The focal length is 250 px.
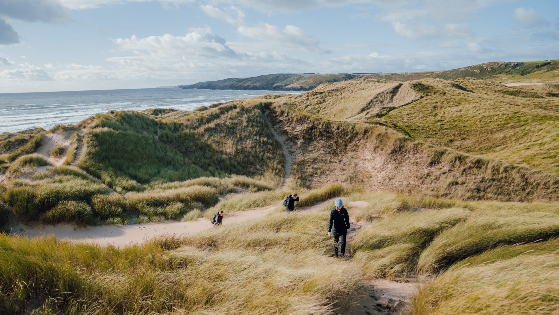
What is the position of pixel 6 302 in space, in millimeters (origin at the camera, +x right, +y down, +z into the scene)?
(-3201, 1697, 2885)

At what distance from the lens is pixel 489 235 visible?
5172 mm

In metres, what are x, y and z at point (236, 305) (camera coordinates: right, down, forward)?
(-0.55, 1.89, 3.16)

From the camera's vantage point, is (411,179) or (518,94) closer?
(411,179)

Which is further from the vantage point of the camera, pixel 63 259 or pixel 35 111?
pixel 35 111

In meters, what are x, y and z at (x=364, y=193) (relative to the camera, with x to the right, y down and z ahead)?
(3.96, 1.66, 11.48)

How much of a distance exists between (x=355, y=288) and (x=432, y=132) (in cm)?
2103

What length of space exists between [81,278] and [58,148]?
1538cm

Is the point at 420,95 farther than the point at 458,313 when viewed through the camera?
Yes

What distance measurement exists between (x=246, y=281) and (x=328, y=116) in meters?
31.2

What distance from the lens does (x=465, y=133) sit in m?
19.5

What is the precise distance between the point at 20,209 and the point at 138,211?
3399 millimetres

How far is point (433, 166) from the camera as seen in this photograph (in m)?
15.9

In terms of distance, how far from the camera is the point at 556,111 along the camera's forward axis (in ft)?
70.6

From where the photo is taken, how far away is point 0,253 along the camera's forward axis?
11.9 feet

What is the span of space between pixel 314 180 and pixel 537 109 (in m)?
20.4

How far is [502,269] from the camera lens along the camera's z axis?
3506mm

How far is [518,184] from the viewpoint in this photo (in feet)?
40.8

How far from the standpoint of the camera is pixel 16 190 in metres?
8.48

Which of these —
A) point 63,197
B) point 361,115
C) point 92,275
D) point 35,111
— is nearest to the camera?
point 92,275

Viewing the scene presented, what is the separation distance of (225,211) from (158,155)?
9.78 metres

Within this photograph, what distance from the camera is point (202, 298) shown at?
3354 millimetres

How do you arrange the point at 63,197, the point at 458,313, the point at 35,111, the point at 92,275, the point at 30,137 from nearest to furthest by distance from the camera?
the point at 458,313 < the point at 92,275 < the point at 63,197 < the point at 30,137 < the point at 35,111
